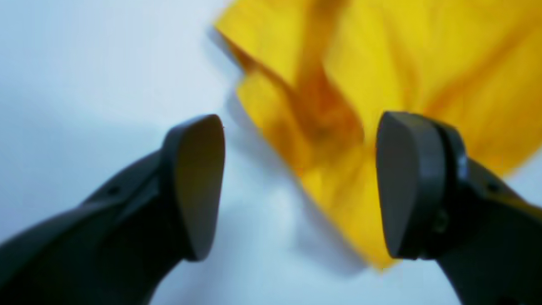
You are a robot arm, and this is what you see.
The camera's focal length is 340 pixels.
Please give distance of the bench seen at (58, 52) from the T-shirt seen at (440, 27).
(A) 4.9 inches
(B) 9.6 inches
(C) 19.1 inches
(B) 9.6 inches

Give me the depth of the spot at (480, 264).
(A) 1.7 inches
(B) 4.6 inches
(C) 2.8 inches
(C) 2.8 inches

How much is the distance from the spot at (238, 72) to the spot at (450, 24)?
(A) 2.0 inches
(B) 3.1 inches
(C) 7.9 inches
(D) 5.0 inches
(D) 5.0 inches

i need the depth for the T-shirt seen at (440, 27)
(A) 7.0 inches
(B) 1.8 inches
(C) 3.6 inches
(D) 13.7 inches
(A) 7.0 inches

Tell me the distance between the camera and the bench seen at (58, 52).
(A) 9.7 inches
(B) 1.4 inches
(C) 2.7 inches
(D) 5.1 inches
(A) 9.7 inches

